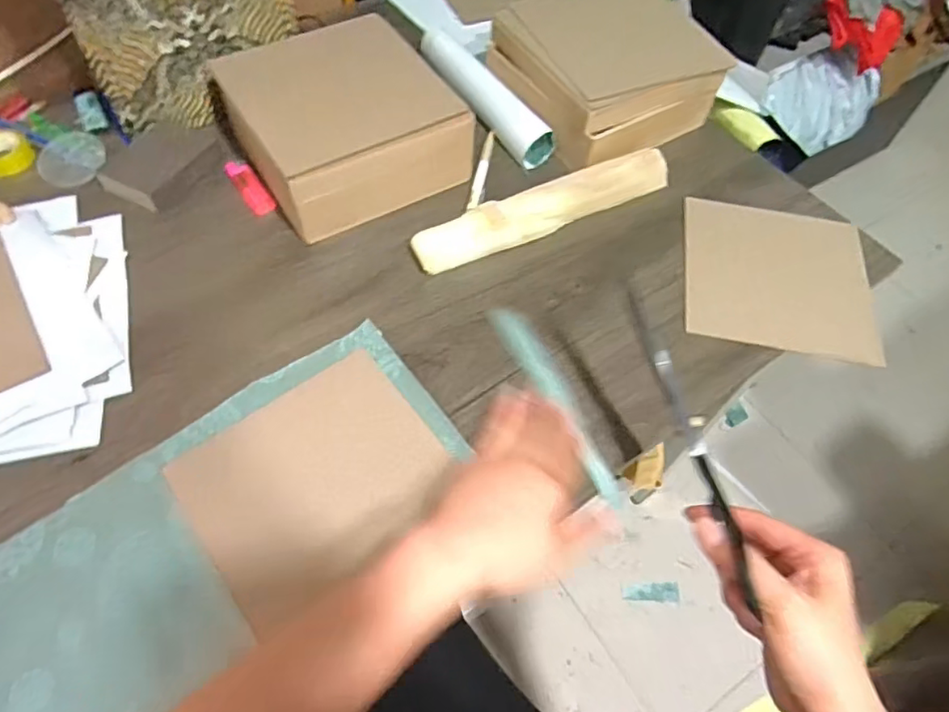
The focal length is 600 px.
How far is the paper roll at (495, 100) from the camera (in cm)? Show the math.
Edge pixels: (423, 34), (547, 160)
Actual size ~ 20.0 cm
Size in the image = sqrt((547 - 423)**2 + (160 - 34)**2) = 177 px
Depth = focal length * actual size / size in the image = 600 * 20.0 / 177 = 67.8 cm
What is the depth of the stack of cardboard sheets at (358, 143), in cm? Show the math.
Edge pixels: (245, 155), (442, 78)
Actual size ~ 21.2 cm
Size in the image = sqrt((442 - 245)**2 + (155 - 78)**2) = 212 px
Depth = focal length * actual size / size in the image = 600 * 21.2 / 212 = 60.0 cm
